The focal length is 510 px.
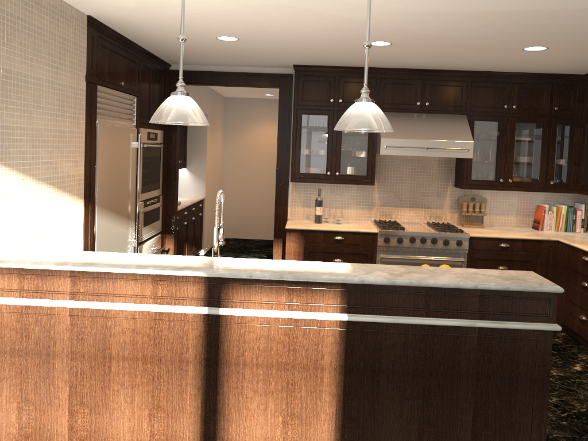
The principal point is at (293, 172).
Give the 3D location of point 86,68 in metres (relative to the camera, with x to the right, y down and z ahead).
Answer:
(-1.48, -0.74, 3.62)

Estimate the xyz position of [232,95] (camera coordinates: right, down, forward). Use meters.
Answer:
(-1.07, -1.35, 8.84)

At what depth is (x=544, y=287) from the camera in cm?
241

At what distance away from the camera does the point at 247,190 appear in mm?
9338

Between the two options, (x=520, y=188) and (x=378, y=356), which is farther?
(x=520, y=188)

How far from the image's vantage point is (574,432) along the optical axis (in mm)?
3160

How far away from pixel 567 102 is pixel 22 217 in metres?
5.16

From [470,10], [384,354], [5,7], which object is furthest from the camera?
[470,10]

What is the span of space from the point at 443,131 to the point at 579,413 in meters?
2.74

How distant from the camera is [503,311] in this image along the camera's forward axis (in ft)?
8.03

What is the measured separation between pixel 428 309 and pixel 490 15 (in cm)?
192

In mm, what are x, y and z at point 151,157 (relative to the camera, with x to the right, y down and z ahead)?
(-1455, -158, 5168)

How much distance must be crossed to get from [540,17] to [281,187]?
10.7 ft

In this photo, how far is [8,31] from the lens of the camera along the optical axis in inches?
106

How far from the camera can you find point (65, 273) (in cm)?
249

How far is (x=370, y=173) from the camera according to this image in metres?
5.43

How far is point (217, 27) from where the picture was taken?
3.84 meters

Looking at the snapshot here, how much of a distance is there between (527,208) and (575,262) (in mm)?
1019

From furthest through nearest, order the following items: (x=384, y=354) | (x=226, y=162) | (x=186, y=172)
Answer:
(x=226, y=162), (x=186, y=172), (x=384, y=354)

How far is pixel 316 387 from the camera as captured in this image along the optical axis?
2.49 metres

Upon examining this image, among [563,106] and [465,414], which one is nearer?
[465,414]

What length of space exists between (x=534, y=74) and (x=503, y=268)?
205cm

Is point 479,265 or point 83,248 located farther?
point 479,265
